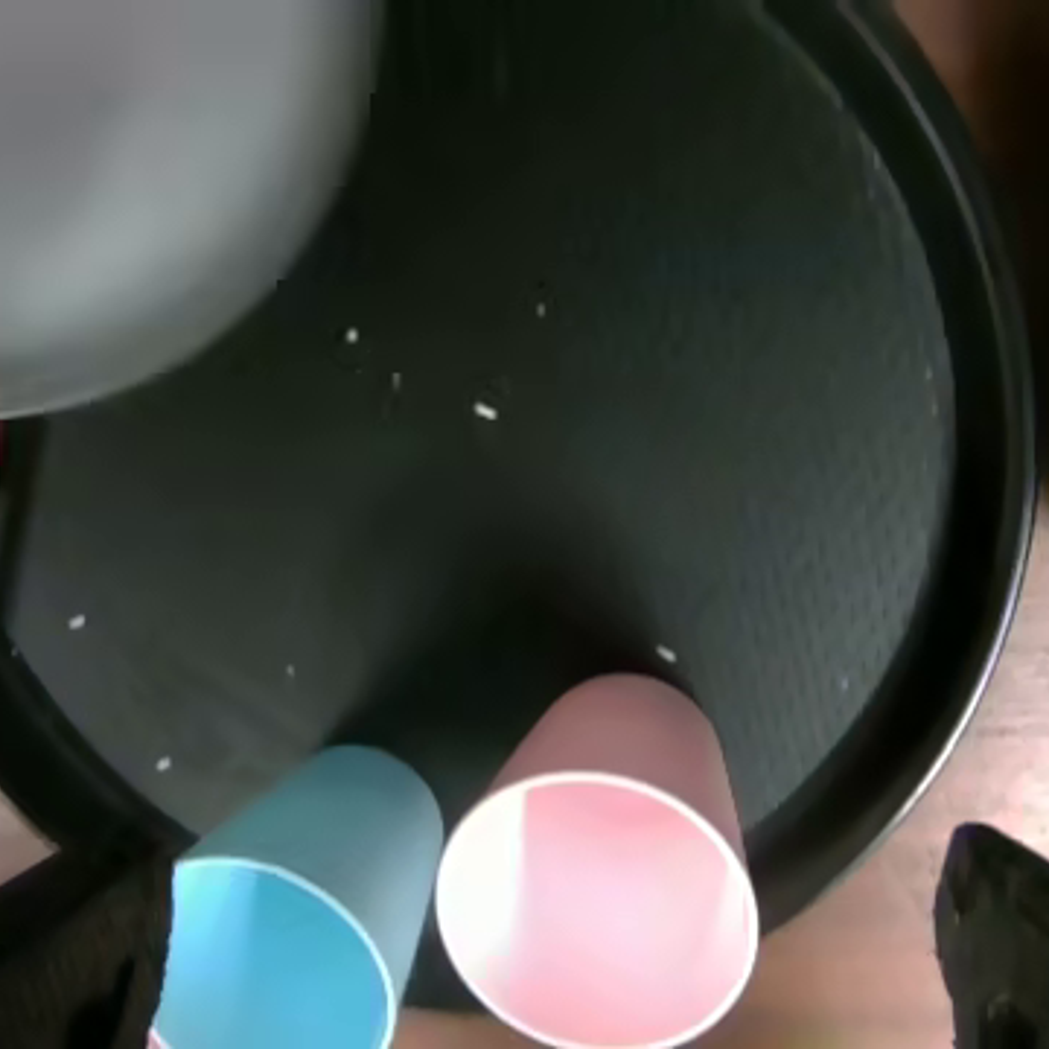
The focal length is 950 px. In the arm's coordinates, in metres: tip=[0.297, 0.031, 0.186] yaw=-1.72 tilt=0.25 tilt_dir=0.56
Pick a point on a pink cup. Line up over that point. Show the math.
Pink cup: at (598, 901)
Spot straight below the gripper: (657, 488)
Offset right in the picture ~ -0.008 m
Offset up in the picture ~ -0.090 m
Picture right, in the arm's axes = (cos(yaw), sin(yaw)) = (cos(-1.72), sin(-1.72)) = (-0.149, -0.989)
Picture up, in the arm's axes = (-sin(yaw), cos(yaw)) = (0.989, -0.149)
Move = offset right * picture right + offset up * picture up = -0.008 * (-0.149, -0.989) + (-0.090) * (0.989, -0.149) = (-0.088, 0.021) m
New position = tip + move = (0.297, 0.031) + (-0.088, 0.021) = (0.209, 0.052) m
Length of the move = sqrt((-0.088)**2 + 0.021**2) = 0.090 m
Already lined up (within 0.02 m)? 0.090 >= 0.02, so no
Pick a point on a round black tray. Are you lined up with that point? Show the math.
Round black tray: at (598, 432)
Spot straight below the gripper: (657, 488)
Offset right in the picture ~ -0.018 m
Offset up in the picture ~ 0.016 m
Picture right, in the arm's axes = (cos(yaw), sin(yaw)) = (cos(-1.72), sin(-1.72)) = (-0.149, -0.989)
Picture up, in the arm's axes = (-sin(yaw), cos(yaw)) = (0.989, -0.149)
Move = offset right * picture right + offset up * picture up = -0.018 * (-0.149, -0.989) + 0.016 * (0.989, -0.149) = (0.019, 0.015) m
New position = tip + move = (0.297, 0.031) + (0.019, 0.015) = (0.316, 0.046) m
Length of the move = sqrt(0.019**2 + 0.015**2) = 0.024 m
Lined up (within 0.02 m)? 0.024 >= 0.02, so no
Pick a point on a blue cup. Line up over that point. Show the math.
Blue cup: at (307, 878)
Spot straight below the gripper: (657, 488)
Offset right in the picture ~ -0.079 m
Offset up in the picture ~ -0.086 m
Picture right, in the arm's axes = (cos(yaw), sin(yaw)) = (cos(-1.72), sin(-1.72)) = (-0.149, -0.989)
Picture up, in the arm's axes = (-sin(yaw), cos(yaw)) = (0.989, -0.149)
Move = offset right * picture right + offset up * picture up = -0.079 * (-0.149, -0.989) + (-0.086) * (0.989, -0.149) = (-0.073, 0.091) m
New position = tip + move = (0.297, 0.031) + (-0.073, 0.091) = (0.224, 0.122) m
Length of the move = sqrt((-0.073)**2 + 0.091**2) = 0.117 m
Already lined up (within 0.02 m)? 0.117 >= 0.02, so no
